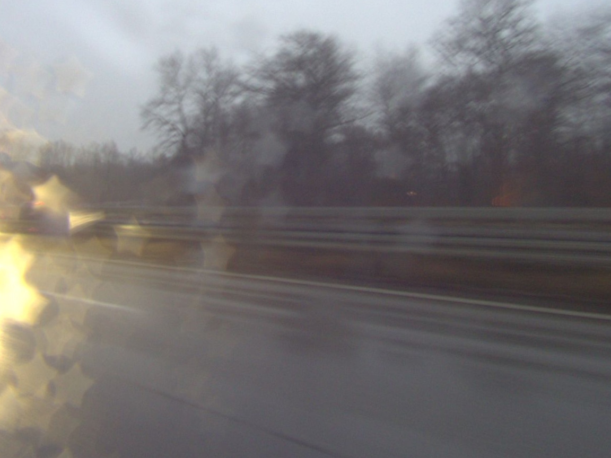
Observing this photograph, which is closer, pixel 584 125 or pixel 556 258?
pixel 556 258

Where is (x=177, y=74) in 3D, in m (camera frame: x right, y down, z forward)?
(-0.54, -0.63, 2.15)

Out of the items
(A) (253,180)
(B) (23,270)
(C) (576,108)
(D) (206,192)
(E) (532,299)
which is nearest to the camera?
(E) (532,299)

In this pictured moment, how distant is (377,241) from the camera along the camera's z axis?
1047 centimetres

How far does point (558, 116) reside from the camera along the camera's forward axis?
39472 mm

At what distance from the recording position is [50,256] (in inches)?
574

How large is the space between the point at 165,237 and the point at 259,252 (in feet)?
11.0

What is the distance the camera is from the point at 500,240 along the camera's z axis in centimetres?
924

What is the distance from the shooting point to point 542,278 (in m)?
8.67

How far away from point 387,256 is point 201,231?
15.6 ft

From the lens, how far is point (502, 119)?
56.5 m

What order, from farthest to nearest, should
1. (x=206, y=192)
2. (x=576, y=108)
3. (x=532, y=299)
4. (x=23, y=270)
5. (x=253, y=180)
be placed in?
(x=206, y=192) > (x=253, y=180) > (x=576, y=108) > (x=23, y=270) > (x=532, y=299)

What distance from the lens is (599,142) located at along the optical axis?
3310cm

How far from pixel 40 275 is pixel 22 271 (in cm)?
112

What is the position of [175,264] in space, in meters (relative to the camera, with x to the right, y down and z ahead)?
(-3.20, 0.87, 12.78)

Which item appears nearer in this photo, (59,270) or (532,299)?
(532,299)

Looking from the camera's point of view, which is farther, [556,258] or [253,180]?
[253,180]

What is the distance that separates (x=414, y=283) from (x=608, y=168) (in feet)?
94.3

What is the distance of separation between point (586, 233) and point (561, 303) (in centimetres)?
130

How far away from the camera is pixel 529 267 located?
9.52 m

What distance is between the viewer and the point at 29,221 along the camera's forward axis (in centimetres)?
1860

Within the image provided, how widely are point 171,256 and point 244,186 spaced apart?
1229 inches

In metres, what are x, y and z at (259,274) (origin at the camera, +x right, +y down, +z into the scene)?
(-1.00, 0.93, 11.26)
